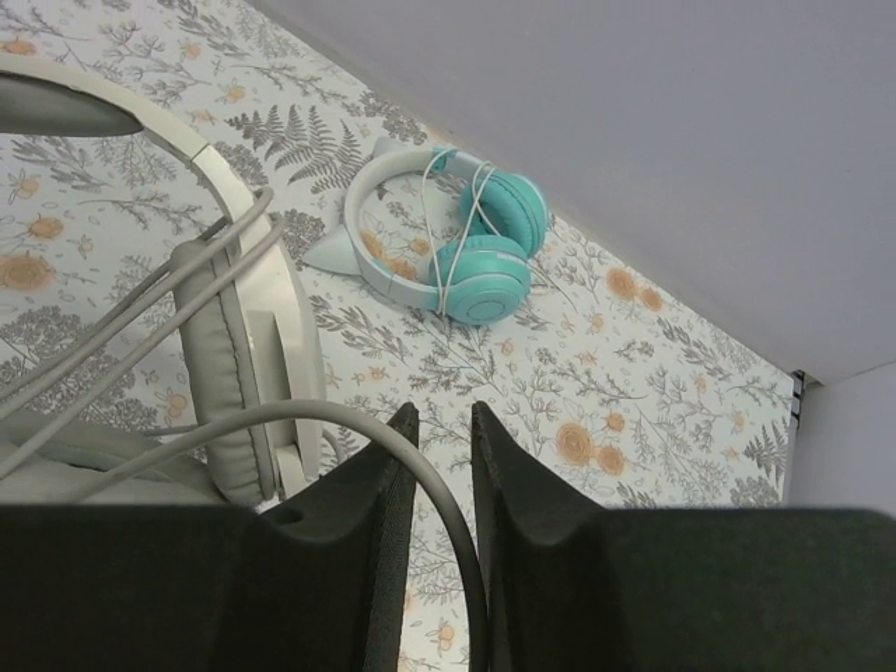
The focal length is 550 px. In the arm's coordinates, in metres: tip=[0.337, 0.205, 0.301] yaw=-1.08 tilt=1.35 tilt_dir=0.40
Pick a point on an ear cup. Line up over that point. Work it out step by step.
Ear cup: pixel (213, 335)
Where the gripper would land: (304, 535)
Gap right in the image: about -0.066 m
Gap up in the image: about 0.042 m
Image right, in the arm's axes = (cos(yaw), sin(yaw)) = (cos(-1.08), sin(-1.08)) = (0.471, -0.882)
Image up, in the arm's axes = (-sin(yaw), cos(yaw)) = (0.882, 0.471)
Move = gap right * image right + gap up * image up = -0.066 * (0.471, -0.882) + 0.042 * (0.882, 0.471) = (0.006, 0.078) m
Target = tip + move = (0.337, 0.205) + (0.006, 0.078) = (0.343, 0.283) m
Length of the move = sqrt(0.006^2 + 0.078^2) = 0.078 m
Lined up to begin with (within 0.02 m)? 0.078 >= 0.02, so no
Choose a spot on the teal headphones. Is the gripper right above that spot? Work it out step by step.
Teal headphones: pixel (480, 276)
Where the gripper would land: (304, 535)
Gap right in the image: about 0.109 m
Gap up in the image: about 0.197 m
Image right, in the arm's axes = (cos(yaw), sin(yaw)) = (cos(-1.08), sin(-1.08)) = (0.471, -0.882)
Image up, in the arm's axes = (-sin(yaw), cos(yaw)) = (0.882, 0.471)
Move = gap right * image right + gap up * image up = 0.109 * (0.471, -0.882) + 0.197 * (0.882, 0.471) = (0.225, -0.003) m
Target = tip + move = (0.337, 0.205) + (0.225, -0.003) = (0.562, 0.202) m
Length of the move = sqrt(0.225^2 + (-0.003)^2) = 0.225 m
Lined up (within 0.02 m)? 0.225 >= 0.02, so no
